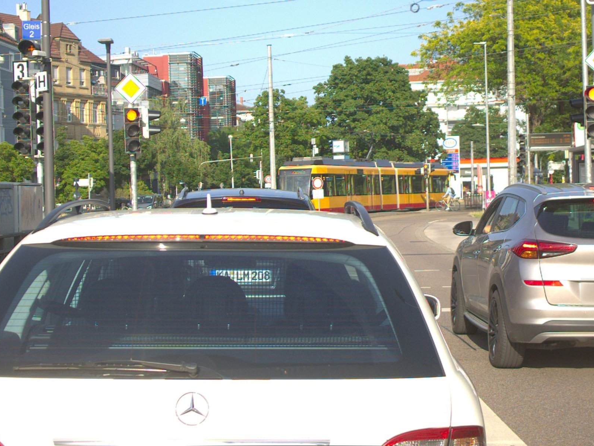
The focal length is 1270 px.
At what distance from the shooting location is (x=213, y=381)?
11.0ft

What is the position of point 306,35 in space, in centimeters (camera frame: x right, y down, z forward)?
(43, -858, 5858)

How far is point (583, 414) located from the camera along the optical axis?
9124 mm

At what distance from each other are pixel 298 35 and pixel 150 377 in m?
55.4

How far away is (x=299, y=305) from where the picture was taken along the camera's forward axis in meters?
3.63

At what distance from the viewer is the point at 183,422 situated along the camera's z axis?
10.8ft

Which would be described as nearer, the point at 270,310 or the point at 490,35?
the point at 270,310

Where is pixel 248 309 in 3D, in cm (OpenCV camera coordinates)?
(-13, 22, 335)

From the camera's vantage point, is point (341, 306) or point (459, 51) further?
point (459, 51)

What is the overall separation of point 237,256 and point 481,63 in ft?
218

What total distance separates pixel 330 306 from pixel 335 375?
0.20 m

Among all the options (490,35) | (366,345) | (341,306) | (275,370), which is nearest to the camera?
(275,370)

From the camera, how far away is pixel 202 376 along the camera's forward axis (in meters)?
3.35

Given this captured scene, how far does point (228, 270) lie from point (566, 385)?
7.31m

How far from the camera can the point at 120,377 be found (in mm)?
3260

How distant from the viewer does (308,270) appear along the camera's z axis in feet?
12.1

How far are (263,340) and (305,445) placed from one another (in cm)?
31

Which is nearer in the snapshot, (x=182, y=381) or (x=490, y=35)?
(x=182, y=381)

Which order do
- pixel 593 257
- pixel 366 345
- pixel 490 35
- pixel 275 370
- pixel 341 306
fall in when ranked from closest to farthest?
pixel 275 370
pixel 341 306
pixel 366 345
pixel 593 257
pixel 490 35

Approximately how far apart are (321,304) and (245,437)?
0.45 metres

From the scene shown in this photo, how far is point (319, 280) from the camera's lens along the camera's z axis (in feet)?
11.9

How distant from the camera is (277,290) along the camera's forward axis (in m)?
3.52

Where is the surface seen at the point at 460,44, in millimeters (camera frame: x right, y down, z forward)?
(9161, -9927, 71166)
